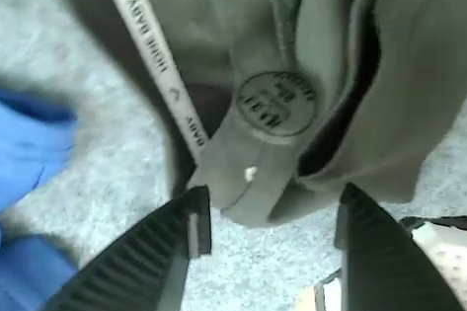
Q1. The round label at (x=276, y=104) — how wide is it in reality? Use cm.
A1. My estimate is 2.4cm.

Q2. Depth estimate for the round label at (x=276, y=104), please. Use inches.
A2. Close to 5.6in.

